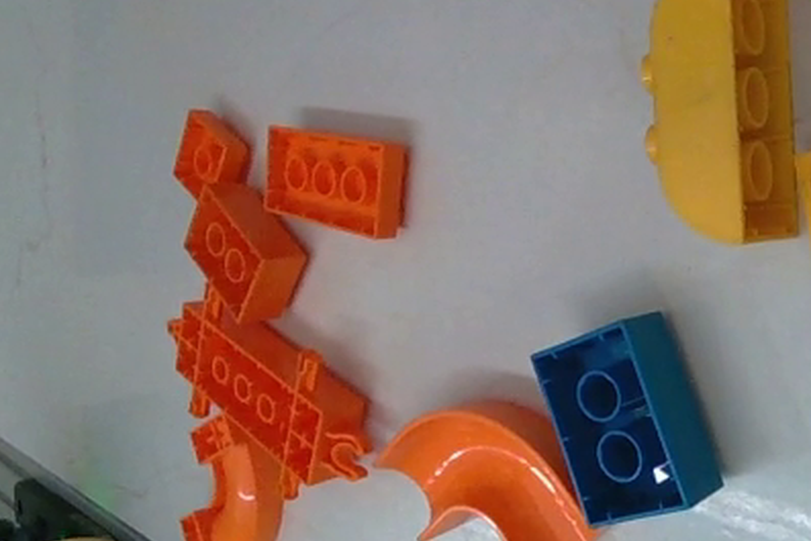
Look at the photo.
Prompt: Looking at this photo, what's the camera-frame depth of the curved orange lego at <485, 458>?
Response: 24.7 centimetres

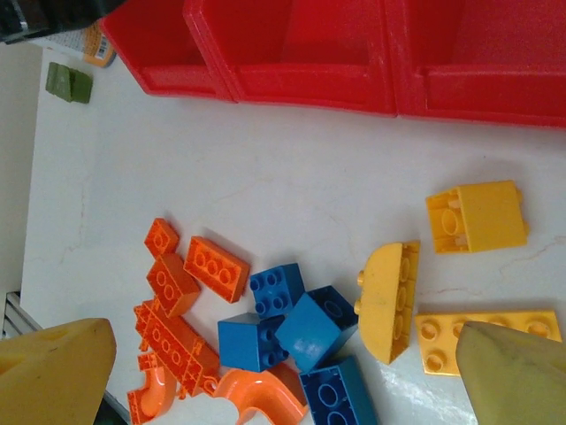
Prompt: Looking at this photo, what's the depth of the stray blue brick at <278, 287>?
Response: 23.7 centimetres

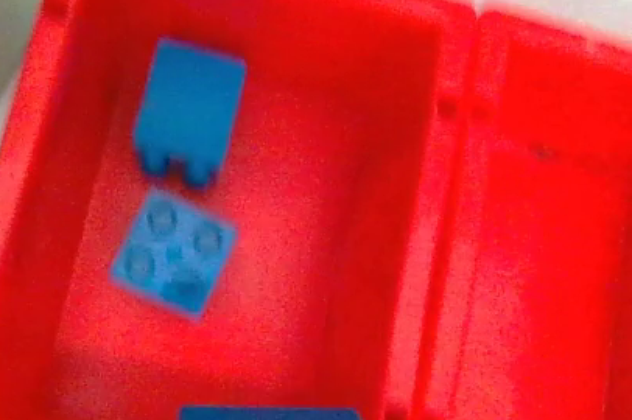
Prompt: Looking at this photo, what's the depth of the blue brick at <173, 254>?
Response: 19.0 centimetres

